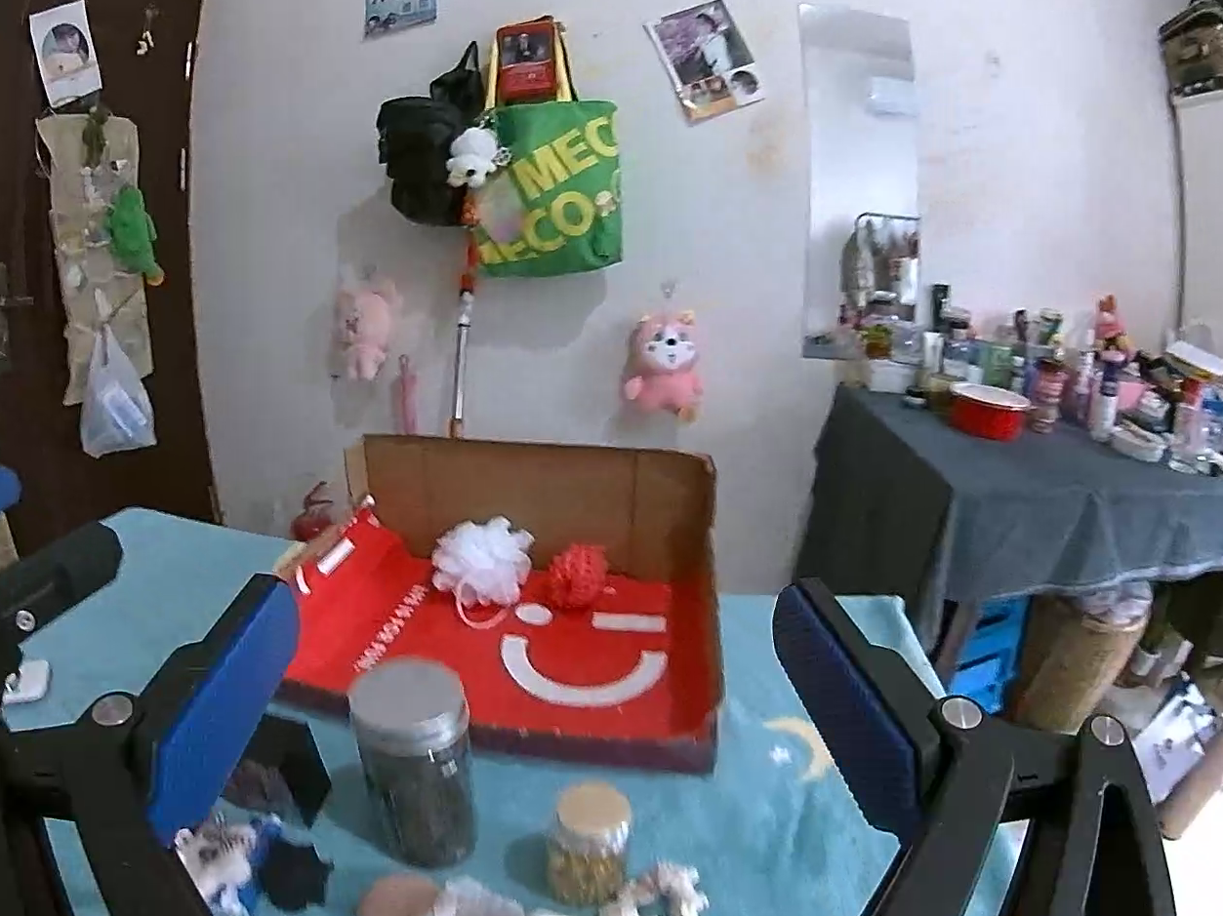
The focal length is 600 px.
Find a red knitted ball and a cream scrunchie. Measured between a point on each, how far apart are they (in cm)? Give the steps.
Red knitted ball: pixel (580, 575), depth ≈ 50.9 cm
Cream scrunchie: pixel (661, 904), depth ≈ 23.8 cm
Difference in the image plane ≈ 12.6 cm
Depth difference = 50.9 - 23.8 = 27.1 cm
Straight-line distance = √(difference in the image plane² + depth difference²) = √(12.6² + 27.1²) = 29.9 cm
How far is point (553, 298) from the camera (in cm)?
142.0
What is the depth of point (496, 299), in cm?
145.4
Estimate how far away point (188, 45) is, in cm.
141.4
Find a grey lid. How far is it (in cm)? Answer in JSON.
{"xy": [410, 697], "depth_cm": 25.6}
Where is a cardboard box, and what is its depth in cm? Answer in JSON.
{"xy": [690, 475], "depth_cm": 54.1}
